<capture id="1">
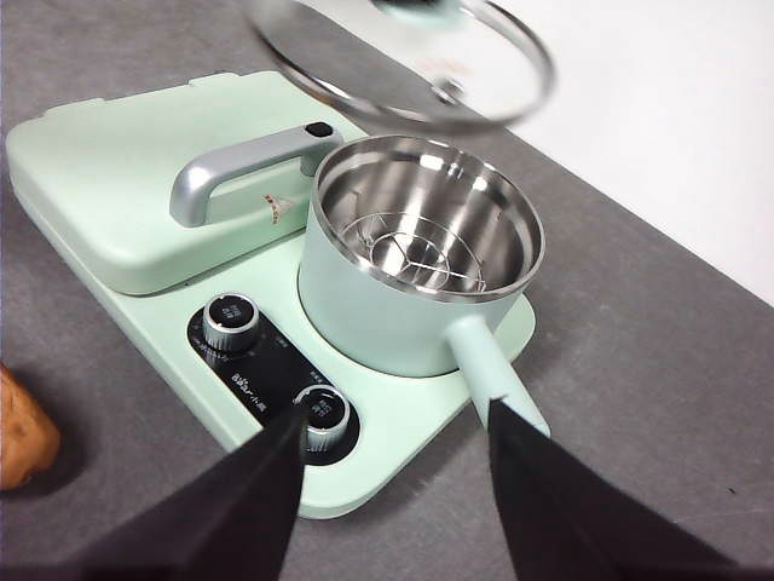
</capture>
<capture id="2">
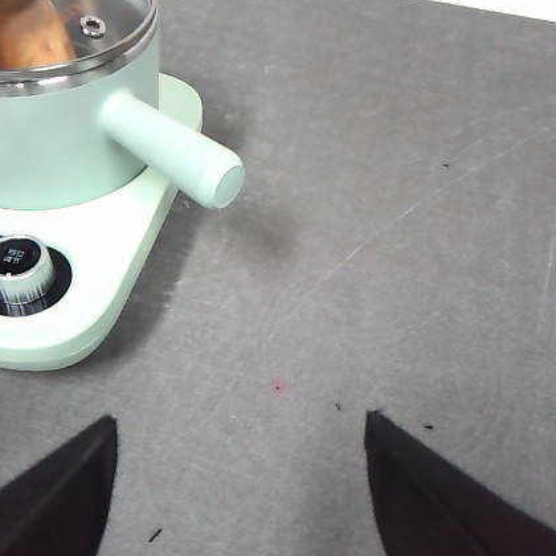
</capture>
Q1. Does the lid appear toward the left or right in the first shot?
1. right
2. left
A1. 2.

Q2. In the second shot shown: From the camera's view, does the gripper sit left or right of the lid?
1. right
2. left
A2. 1.

